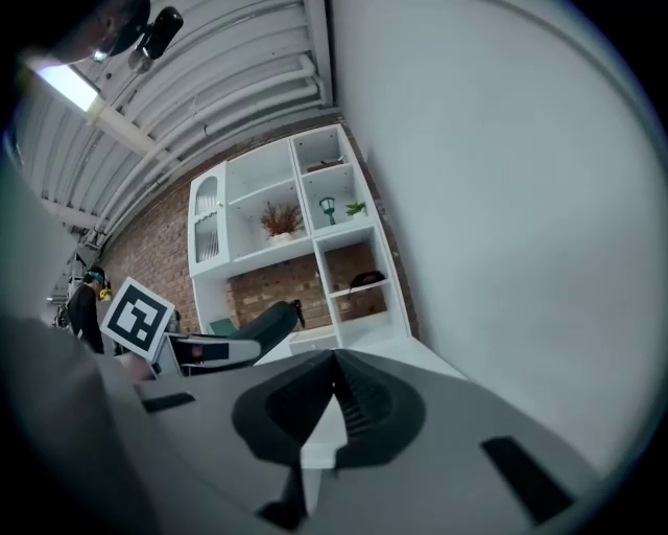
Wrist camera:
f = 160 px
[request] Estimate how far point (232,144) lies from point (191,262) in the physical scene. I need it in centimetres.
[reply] Approximately 133.5 cm.
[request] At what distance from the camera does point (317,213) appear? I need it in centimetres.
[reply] Approximately 84.8 cm.
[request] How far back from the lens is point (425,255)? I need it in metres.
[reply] Approximately 0.672 m.
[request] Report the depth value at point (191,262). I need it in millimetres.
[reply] Approximately 672 mm.
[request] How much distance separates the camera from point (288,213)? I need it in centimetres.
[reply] Approximately 77.7 cm.
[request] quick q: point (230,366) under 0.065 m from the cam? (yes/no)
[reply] No.
